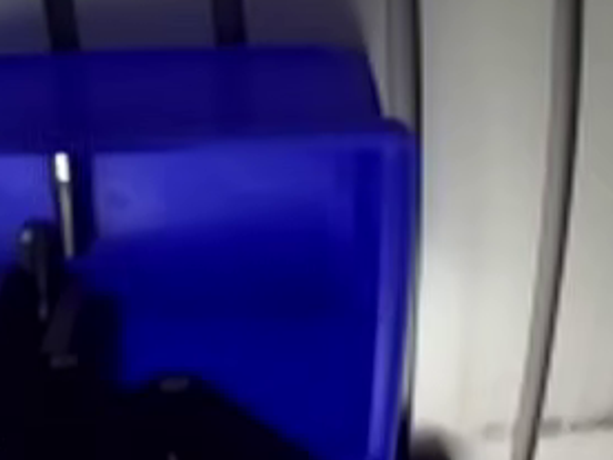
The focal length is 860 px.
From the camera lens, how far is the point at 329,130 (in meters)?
0.18

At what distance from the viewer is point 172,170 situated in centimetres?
25.7

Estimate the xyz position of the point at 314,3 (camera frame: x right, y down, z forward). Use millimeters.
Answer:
(3, -64, 237)

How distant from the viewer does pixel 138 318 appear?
27.6 centimetres

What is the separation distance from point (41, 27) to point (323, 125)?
0.10m

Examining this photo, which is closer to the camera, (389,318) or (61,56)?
(389,318)

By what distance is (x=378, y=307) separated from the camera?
20.1 cm

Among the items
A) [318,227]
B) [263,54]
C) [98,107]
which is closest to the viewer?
[98,107]

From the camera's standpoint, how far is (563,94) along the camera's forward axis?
0.837 ft

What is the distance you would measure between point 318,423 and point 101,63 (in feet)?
0.39

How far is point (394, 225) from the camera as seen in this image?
0.617 ft

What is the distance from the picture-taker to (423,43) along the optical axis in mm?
242

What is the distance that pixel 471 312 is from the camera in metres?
0.28

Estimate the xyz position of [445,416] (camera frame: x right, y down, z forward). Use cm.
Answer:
(5.2, 6.8, 30.5)

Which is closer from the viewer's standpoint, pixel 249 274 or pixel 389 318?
pixel 389 318

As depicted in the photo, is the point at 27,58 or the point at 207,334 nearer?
the point at 27,58

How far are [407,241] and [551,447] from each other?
16.5cm

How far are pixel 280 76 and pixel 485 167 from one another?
0.08m

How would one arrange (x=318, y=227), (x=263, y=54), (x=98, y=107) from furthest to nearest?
(x=318, y=227)
(x=263, y=54)
(x=98, y=107)

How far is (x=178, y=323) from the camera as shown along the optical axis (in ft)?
0.90

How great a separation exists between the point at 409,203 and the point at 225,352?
0.10 meters

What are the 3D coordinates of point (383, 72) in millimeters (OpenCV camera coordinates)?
(23, -46, 247)

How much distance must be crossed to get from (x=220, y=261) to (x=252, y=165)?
0.04 m
